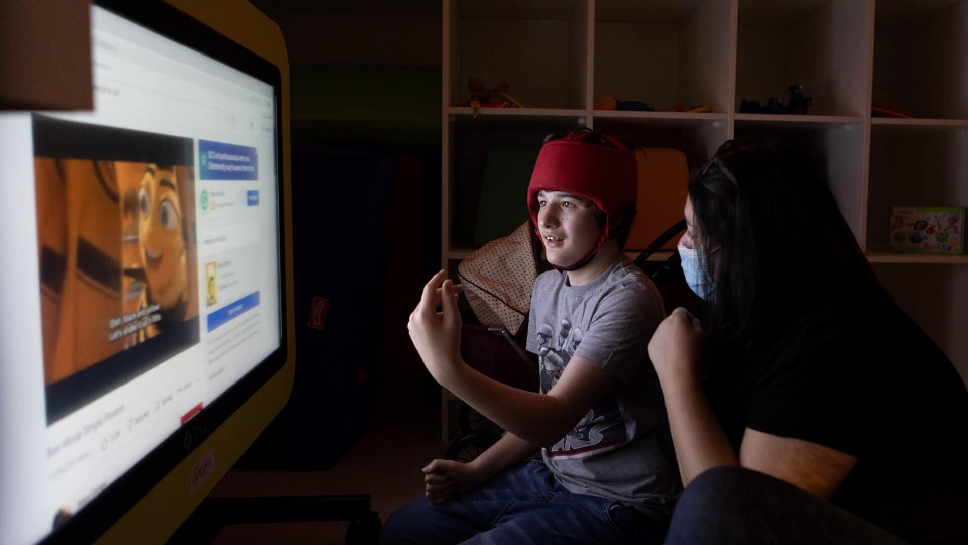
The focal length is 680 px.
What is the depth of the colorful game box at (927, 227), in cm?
204.3
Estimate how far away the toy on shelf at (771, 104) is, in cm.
199.6
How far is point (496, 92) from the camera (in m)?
2.033
